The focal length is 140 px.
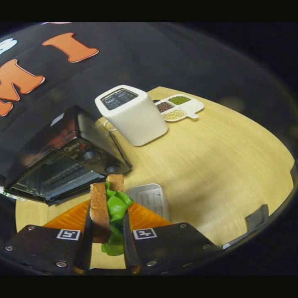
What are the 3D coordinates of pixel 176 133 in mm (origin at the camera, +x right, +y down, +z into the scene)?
(79, -49, 376)

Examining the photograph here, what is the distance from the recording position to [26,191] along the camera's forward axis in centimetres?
28.2

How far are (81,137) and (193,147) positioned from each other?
25.7cm

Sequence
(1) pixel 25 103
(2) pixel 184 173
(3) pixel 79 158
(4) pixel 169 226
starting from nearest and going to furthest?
(4) pixel 169 226 → (3) pixel 79 158 → (2) pixel 184 173 → (1) pixel 25 103

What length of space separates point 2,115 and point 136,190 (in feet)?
2.736

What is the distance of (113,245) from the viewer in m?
0.093

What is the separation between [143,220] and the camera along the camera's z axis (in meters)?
0.094

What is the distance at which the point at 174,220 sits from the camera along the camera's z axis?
0.230 meters

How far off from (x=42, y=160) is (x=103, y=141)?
0.130 m

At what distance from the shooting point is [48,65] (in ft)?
1.256

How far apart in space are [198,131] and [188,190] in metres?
0.182

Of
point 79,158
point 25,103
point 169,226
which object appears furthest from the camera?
point 25,103

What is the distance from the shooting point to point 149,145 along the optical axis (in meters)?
0.375

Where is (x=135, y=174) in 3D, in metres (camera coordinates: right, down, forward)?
(-0.030, 0.072, 0.329)

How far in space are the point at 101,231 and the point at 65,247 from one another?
0.170 ft

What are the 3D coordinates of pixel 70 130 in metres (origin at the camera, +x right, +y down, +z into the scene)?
(-0.133, -0.038, 0.203)

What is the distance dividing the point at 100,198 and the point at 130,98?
0.281m

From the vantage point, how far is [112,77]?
0.600 meters

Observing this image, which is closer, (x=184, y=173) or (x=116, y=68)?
(x=184, y=173)

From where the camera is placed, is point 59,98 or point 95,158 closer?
point 95,158

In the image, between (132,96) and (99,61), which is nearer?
(132,96)

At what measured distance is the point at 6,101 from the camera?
14.31 inches

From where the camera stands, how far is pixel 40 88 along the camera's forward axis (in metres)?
0.445
